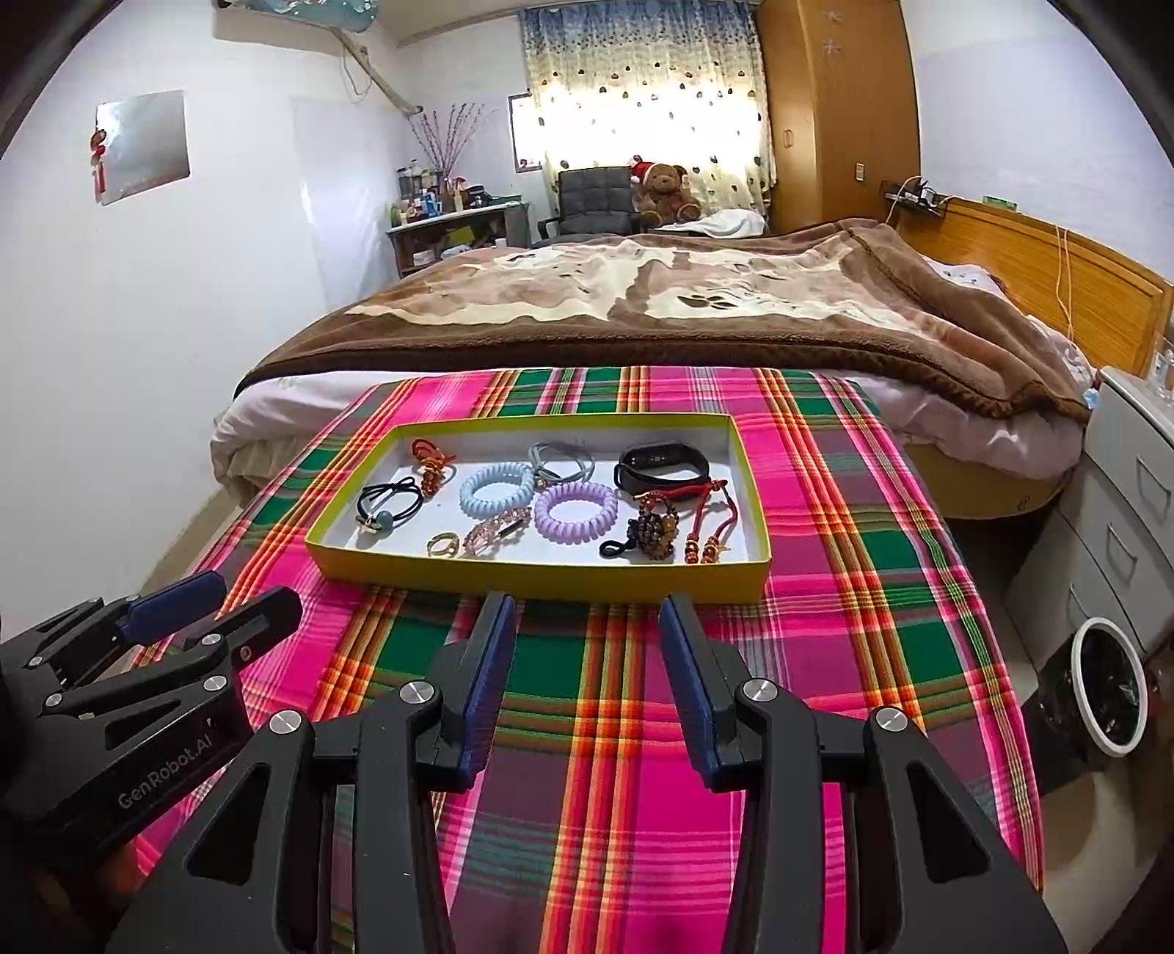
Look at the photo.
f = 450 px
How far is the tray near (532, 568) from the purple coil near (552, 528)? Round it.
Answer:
2 in
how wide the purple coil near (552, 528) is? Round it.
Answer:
2 in
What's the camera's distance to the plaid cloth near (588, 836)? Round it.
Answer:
6 in
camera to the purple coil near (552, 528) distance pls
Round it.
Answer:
11 in
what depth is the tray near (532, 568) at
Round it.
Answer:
9 in
